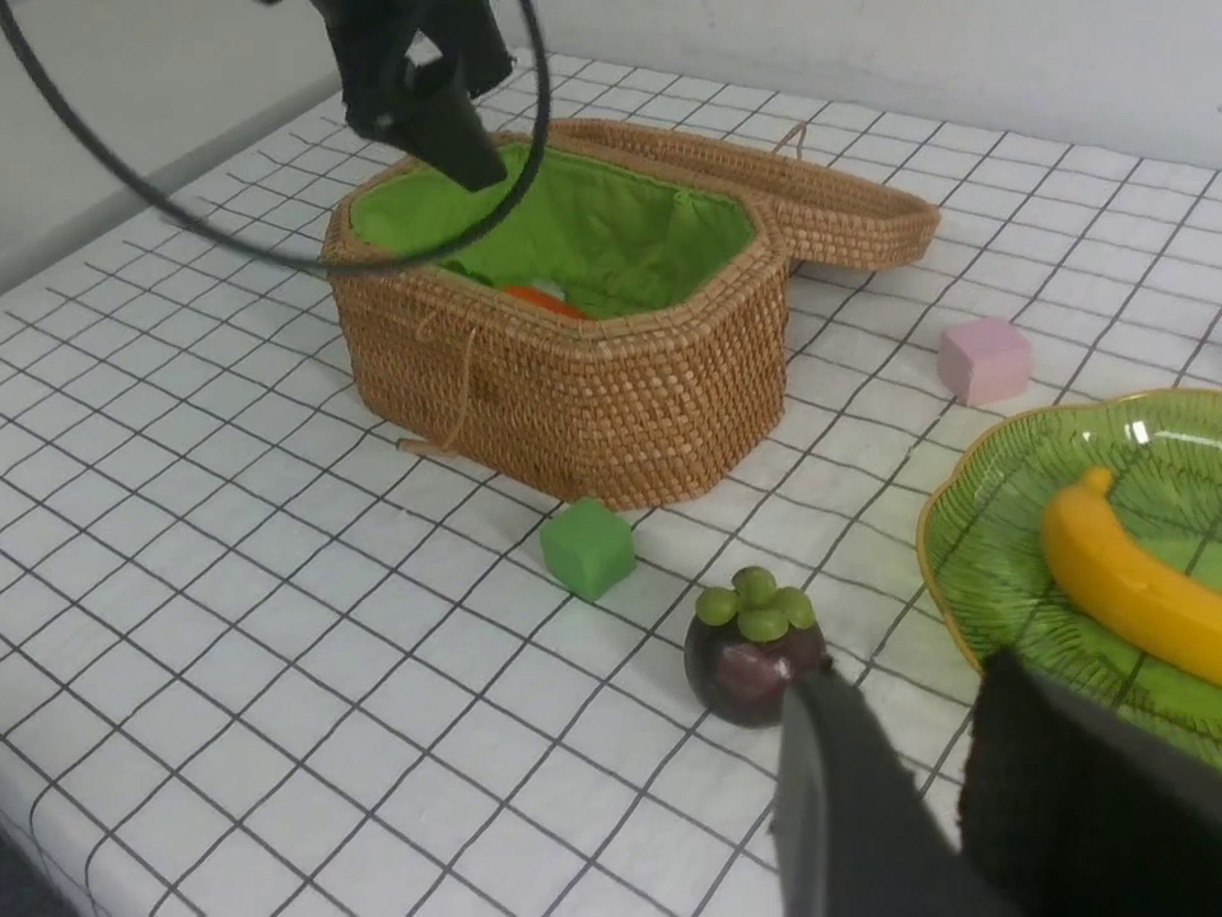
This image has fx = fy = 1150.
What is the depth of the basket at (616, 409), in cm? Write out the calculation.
Actual size ≈ 21.9 cm
Edge pixels: (410, 271), (784, 380)
Size in pixels = √((784 − 410)² + (380 − 271)²) = 390 px
Depth = focal length × actual size / size in pixels = 1150 × 21.9 / 390 = 64.6 cm
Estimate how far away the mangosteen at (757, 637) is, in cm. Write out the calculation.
Actual size ≈ 6.7 cm
Edge pixels: (700, 701), (800, 591)
Size in pixels = √((800 − 700)² + (701 − 591)²) = 149 px
Depth = focal length × actual size / size in pixels = 1150 × 6.7 / 149 = 51.7 cm
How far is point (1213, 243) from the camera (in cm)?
73.3
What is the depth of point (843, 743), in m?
0.095
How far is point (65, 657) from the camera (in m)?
0.646
